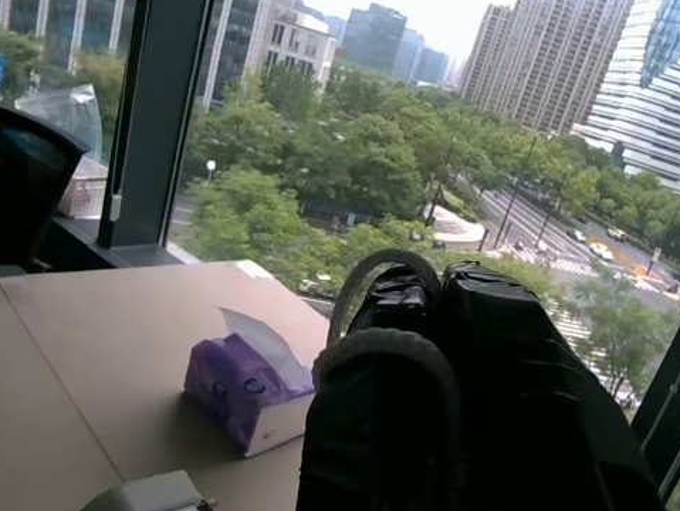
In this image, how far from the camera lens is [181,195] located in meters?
1.508

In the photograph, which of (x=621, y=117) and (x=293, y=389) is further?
(x=621, y=117)

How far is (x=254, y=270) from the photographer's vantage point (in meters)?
1.041

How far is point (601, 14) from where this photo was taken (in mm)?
831

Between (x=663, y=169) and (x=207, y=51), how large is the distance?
1.057 meters

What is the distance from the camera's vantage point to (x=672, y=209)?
0.790 meters

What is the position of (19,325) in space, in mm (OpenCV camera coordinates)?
(-377, 82, 678)

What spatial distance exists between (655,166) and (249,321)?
630 millimetres

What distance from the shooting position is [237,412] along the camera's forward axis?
0.562 meters

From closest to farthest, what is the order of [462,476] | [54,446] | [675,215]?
[462,476] < [54,446] < [675,215]

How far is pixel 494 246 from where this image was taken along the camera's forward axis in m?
0.984

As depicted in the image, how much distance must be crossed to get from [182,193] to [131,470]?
1.075m

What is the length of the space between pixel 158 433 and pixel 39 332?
223mm

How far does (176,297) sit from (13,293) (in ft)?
0.702

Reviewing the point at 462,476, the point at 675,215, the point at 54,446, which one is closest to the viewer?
the point at 462,476

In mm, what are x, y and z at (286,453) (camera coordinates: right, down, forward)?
(-55, 201, 581)

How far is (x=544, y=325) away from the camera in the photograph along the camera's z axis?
72mm

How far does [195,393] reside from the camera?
61.1 centimetres

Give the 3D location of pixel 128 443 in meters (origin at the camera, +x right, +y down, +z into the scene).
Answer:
(-0.200, 0.177, 0.545)

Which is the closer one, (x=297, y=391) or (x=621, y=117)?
(x=297, y=391)

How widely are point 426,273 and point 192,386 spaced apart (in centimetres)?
55.4

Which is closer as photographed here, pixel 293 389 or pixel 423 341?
pixel 423 341

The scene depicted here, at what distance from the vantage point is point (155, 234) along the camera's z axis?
5.090 feet
